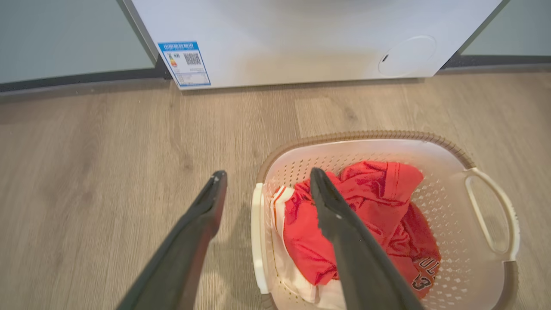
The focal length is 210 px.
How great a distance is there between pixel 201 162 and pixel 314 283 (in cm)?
29.4

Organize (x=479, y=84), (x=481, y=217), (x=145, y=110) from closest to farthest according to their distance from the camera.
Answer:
(x=481, y=217) < (x=145, y=110) < (x=479, y=84)

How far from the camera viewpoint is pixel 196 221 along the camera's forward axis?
78 mm

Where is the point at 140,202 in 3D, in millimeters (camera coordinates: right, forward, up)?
(-254, 393, -100)

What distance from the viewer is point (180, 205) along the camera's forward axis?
1.278 ft

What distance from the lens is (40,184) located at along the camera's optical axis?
0.410 meters

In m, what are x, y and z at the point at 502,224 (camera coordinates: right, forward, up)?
(0.452, 0.393, -0.149)

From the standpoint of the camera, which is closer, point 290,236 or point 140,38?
point 290,236

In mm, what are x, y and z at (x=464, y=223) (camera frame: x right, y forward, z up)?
(260, 278, -101)

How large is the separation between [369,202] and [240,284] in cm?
24.4

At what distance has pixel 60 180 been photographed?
0.414 metres

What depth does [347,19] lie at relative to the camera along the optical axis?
0.344m

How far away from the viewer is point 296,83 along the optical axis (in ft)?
1.698

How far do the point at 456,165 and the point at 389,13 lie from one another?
26.1 cm

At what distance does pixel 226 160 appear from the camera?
0.430 m

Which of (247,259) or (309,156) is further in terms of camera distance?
(247,259)

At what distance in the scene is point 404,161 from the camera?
1.059 feet

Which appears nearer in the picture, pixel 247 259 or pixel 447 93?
pixel 247 259

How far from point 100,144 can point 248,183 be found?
33.9cm

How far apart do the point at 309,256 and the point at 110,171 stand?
0.418 m

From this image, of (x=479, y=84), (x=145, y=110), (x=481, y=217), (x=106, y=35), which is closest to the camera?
(x=481, y=217)

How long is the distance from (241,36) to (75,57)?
1.027ft

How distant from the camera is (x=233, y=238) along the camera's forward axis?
0.367 metres
